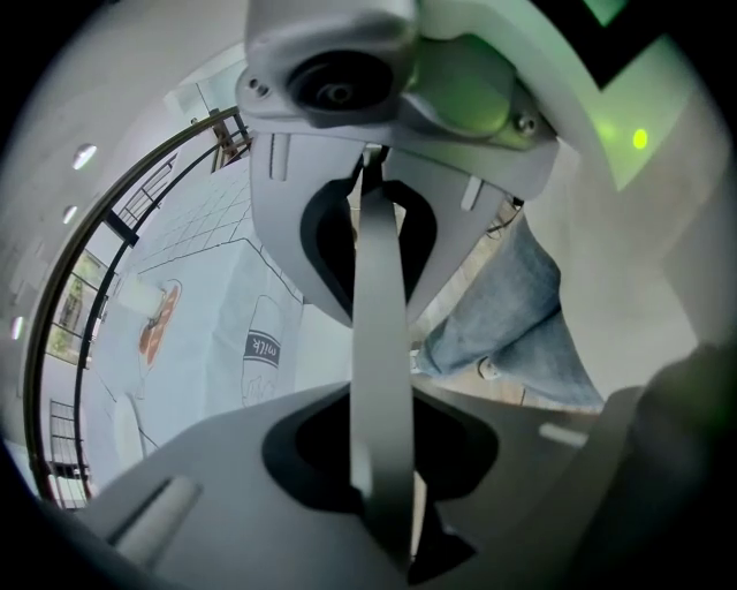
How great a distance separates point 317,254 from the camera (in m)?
0.083

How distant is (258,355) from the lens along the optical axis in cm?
21.4

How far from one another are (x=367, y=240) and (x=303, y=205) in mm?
32

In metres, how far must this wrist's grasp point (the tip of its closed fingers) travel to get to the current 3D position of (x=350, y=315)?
0.045

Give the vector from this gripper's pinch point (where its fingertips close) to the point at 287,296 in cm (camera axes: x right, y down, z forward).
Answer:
(-17.4, -4.7, 20.6)

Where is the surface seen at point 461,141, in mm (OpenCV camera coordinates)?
(32, -56, 47)

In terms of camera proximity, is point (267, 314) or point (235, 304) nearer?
point (235, 304)

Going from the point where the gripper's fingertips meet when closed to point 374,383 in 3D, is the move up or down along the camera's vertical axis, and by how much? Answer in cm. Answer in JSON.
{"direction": "up", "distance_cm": 2.6}

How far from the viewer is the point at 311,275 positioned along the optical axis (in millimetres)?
93

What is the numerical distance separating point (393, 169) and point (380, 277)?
0.139ft

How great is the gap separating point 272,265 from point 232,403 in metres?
0.214

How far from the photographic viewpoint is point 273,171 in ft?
0.181

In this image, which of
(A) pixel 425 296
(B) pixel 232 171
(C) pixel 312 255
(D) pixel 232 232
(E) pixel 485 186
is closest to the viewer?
(E) pixel 485 186

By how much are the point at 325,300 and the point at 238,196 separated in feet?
1.189

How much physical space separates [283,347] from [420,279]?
0.285 m

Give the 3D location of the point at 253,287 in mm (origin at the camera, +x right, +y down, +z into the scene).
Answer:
(-170, -9, 220)

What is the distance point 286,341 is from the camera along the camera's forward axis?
0.294 meters

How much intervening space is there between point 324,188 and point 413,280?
0.067 meters

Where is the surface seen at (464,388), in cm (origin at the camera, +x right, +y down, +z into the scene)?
(45.0, 47.0, 73.2)

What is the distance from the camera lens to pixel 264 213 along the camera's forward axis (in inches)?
2.65

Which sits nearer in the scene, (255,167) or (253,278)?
(255,167)

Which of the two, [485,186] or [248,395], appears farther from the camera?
[248,395]

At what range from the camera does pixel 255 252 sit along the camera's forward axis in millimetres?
225

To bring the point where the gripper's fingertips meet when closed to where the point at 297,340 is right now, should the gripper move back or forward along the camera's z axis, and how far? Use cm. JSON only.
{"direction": "forward", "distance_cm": 23.2}

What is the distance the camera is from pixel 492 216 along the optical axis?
68 millimetres

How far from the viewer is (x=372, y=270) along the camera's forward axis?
68 millimetres

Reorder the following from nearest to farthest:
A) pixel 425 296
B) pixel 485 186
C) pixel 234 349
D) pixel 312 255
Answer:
1. pixel 485 186
2. pixel 312 255
3. pixel 425 296
4. pixel 234 349
